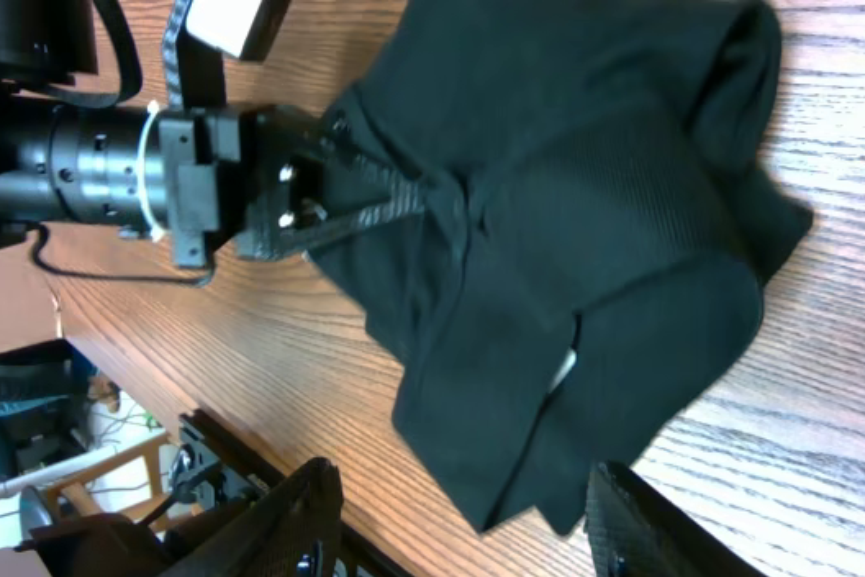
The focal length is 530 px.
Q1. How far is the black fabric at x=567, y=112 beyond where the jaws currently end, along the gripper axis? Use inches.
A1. About 5.7 inches.

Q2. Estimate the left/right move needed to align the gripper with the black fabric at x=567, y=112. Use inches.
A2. Right: 1.6 inches.

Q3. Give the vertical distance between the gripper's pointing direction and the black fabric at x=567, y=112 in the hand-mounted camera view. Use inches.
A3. Up: 1.9 inches.

